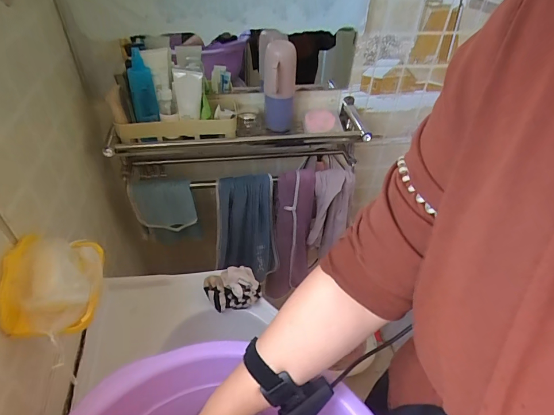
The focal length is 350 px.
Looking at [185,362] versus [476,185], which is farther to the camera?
[185,362]

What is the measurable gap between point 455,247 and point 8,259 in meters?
0.493

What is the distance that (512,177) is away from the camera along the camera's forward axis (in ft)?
0.731

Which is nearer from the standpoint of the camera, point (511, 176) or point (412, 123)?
point (511, 176)

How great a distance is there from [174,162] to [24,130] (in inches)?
14.05

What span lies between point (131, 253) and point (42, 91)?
0.491 metres

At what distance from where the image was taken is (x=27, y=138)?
519 mm

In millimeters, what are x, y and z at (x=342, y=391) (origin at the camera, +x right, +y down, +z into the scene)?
(81, 228, 439)

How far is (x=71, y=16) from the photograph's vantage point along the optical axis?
697mm

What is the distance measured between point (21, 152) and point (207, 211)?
18.33 inches

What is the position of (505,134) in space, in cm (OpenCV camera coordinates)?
(14.2, -4.5, 22.0)

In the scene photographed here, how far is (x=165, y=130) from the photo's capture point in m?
0.747

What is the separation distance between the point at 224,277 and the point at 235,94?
41.9 centimetres

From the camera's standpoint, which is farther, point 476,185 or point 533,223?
point 476,185

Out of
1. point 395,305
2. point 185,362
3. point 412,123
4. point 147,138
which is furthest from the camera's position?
point 412,123

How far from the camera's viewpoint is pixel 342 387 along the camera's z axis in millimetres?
439

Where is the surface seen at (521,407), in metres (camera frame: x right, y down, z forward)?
(0.160, 0.131, 0.232)

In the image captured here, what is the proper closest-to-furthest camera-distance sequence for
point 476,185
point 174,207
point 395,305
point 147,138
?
point 476,185, point 395,305, point 147,138, point 174,207

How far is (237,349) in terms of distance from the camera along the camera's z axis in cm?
48.5

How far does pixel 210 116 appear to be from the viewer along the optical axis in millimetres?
758

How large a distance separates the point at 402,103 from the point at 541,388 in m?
0.796

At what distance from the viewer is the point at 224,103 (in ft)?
2.632

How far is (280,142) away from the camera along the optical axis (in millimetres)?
786
